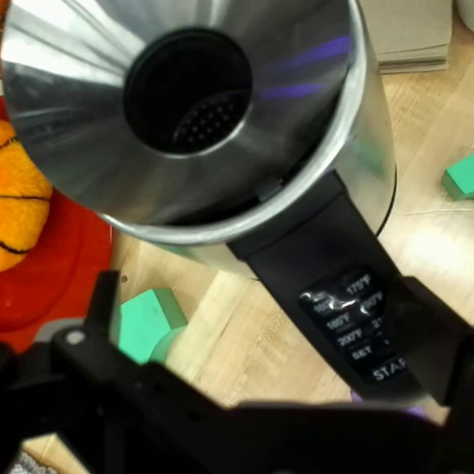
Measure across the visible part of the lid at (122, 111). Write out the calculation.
Real size: about 9.6 cm
Edges: (8, 111), (332, 111)
Size in pixels = 332 - 8 = 324 px
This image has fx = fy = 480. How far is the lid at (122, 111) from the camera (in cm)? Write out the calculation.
Depth = focal length * real size / size in pixels = 480 * 9.6 / 324 = 14.2 cm
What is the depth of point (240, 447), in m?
0.073
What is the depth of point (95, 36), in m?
0.132
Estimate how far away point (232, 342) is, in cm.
37.7
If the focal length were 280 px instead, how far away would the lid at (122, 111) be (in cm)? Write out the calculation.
Depth = focal length * real size / size in pixels = 280 * 9.6 / 324 = 8.3 cm
